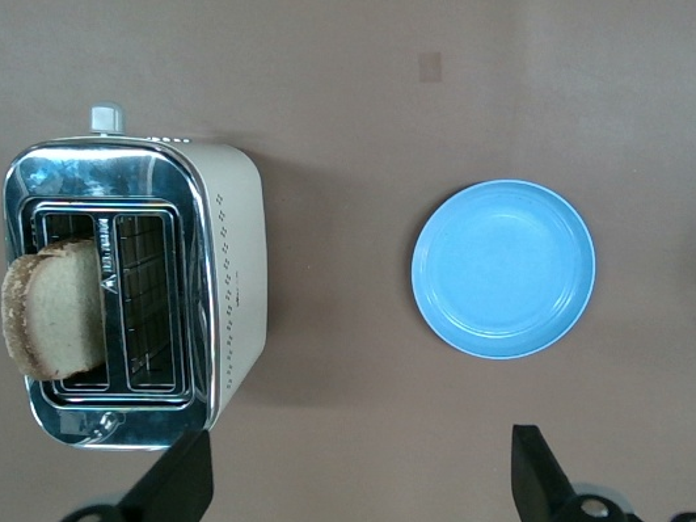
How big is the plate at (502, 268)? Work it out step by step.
Physical size ≈ 19.7 cm
Edge pixels: (412, 269), (594, 269)
Size in the image = 594 - 412 = 182 px
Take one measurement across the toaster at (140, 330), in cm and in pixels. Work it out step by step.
Physical size ≈ 24.7 cm
Edge pixels: (129, 136), (147, 448)
Size in the image = √((147 - 129)² + (448 - 136)²) = 313 px
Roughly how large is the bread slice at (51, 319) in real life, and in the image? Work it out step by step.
Physical size ≈ 9.6 cm
Edge pixels: (48, 245), (55, 377)
Size in the image = √((55 - 48)² + (377 - 245)²) = 132 px
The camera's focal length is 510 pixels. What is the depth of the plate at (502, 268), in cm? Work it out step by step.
Distance = focal length × physical size / size in the image = 510 × 19.7 / 182 = 55.2 cm
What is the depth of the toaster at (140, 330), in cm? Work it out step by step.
Distance = focal length × physical size / size in the image = 510 × 24.7 / 313 = 40.2 cm
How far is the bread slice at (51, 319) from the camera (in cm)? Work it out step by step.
Distance = focal length × physical size / size in the image = 510 × 9.6 / 132 = 37.1 cm
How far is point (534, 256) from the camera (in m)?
0.558
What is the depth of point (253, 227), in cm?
49.3
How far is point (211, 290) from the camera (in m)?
0.388
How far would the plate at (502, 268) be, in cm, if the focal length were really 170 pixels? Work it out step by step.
Distance = focal length × physical size / size in the image = 170 × 19.7 / 182 = 18.4 cm
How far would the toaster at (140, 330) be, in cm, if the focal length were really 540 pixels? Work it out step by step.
Distance = focal length × physical size / size in the image = 540 × 24.7 / 313 = 42.6 cm
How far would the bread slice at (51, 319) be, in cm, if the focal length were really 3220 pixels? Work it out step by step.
Distance = focal length × physical size / size in the image = 3220 × 9.6 / 132 = 234.2 cm
